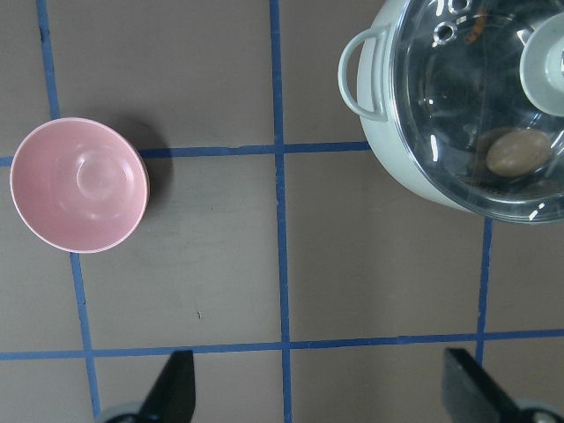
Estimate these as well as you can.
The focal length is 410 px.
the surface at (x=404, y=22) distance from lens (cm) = 30.3
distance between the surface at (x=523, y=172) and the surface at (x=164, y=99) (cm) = 36.8
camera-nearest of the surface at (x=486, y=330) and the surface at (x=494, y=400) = surface at (x=494, y=400)
